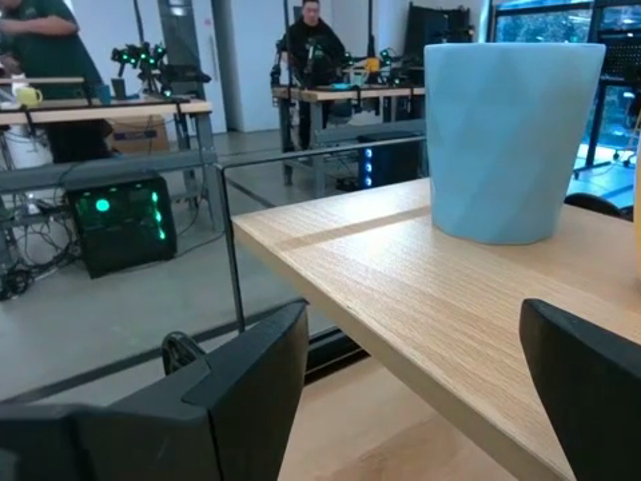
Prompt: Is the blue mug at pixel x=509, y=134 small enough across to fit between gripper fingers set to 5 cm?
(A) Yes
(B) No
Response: B

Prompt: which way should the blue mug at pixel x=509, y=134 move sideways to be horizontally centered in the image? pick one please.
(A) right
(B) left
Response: B

